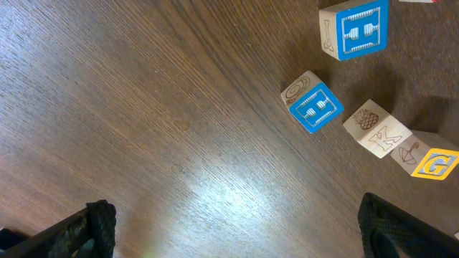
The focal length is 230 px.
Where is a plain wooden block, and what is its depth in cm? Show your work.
Pixel: (376, 130)
Endpoints: (357, 110), (395, 147)
Size in pixels = sqrt((395 - 357)^2 + (147 - 110)^2) = 53 px
True size ≈ 4.0 cm
Depth = focal length * true size / size in pixels = 230 * 4.0 / 53 = 17.4 cm
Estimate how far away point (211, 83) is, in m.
0.19
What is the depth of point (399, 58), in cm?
17.8
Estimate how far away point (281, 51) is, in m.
0.18
